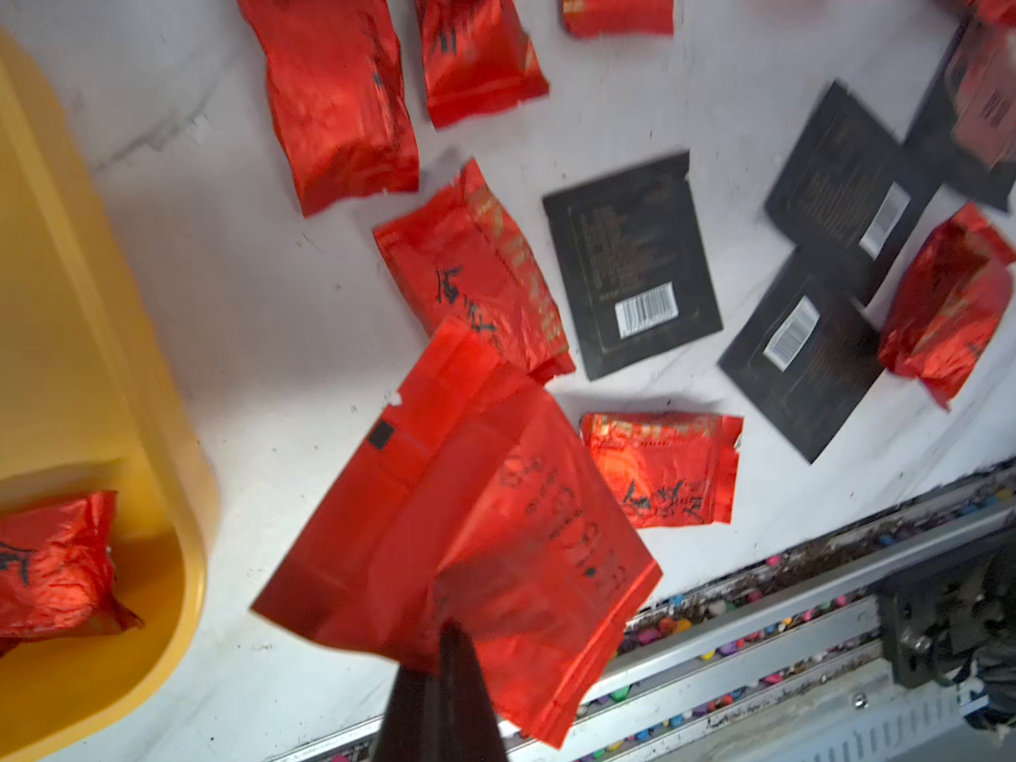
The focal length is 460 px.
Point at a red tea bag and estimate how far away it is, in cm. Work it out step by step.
Position in the image: (458, 255)
Opposite edges: (425, 328), (534, 258)
Apparent size = √((534 − 425)² + (328 − 258)²) = 130 px
Actual size ≈ 5.6 cm
Distance = focal length × actual size / apparent size = 460 × 5.6 / 130 = 19.8 cm
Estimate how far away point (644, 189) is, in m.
0.227
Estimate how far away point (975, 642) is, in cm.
29.0
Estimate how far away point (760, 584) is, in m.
0.287
